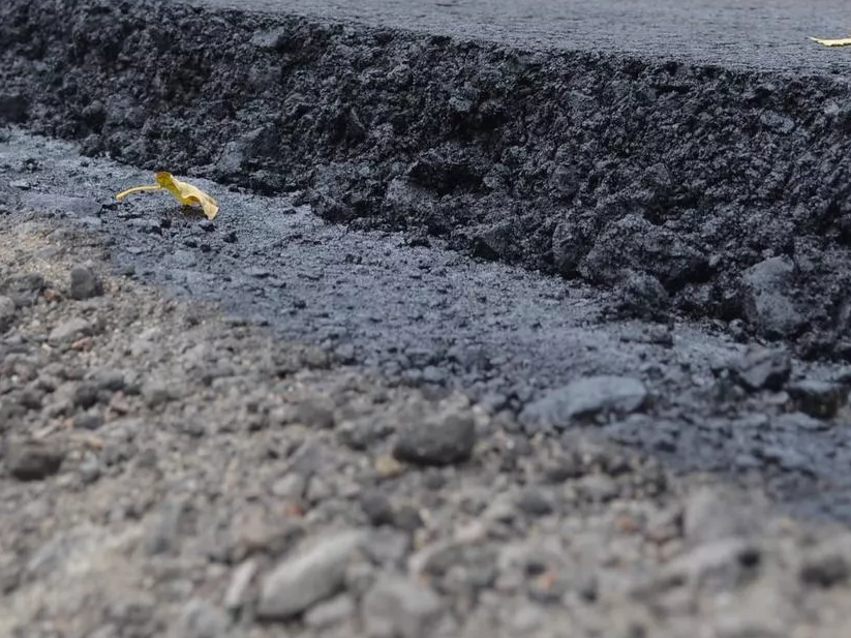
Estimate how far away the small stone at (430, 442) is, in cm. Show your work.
Edges: (393, 444), (476, 437)
Real size ~ 2.7 cm
Size in pixels = sqrt((476 - 393)**2 + (444 - 437)**2) = 83 px
Focal length ~ 1640 px
Depth = focal length * real size / size in pixels = 1640 * 2.7 / 83 = 53.3 cm
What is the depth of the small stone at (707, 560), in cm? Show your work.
Edges: (665, 571), (760, 559)
Real size ~ 2.7 cm
Size in pixels = sqrt((760 - 665)**2 + (571 - 559)**2) = 96 px
Depth = focal length * real size / size in pixels = 1640 * 2.7 / 96 = 46.1 cm
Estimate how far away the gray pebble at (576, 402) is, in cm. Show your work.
Edges: (520, 416), (646, 388)
Real size ~ 4.4 cm
Size in pixels = sqrt((646 - 520)**2 + (416 - 388)**2) = 129 px
Depth = focal length * real size / size in pixels = 1640 * 4.4 / 129 = 55.9 cm
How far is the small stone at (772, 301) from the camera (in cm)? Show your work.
Edges: (772, 257), (772, 337)
Real size ~ 3.1 cm
Size in pixels = 337 - 257 = 80 px
Depth = focal length * real size / size in pixels = 1640 * 3.1 / 80 = 63.5 cm
